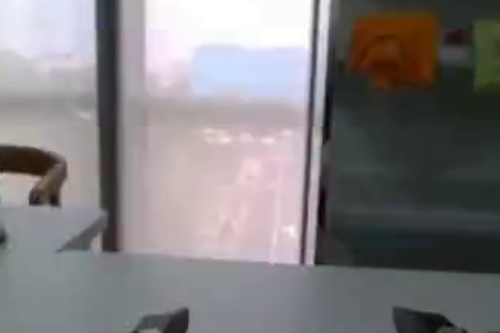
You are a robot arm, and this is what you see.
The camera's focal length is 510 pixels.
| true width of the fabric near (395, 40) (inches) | 7.1 |
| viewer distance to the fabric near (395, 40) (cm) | 103.9 |
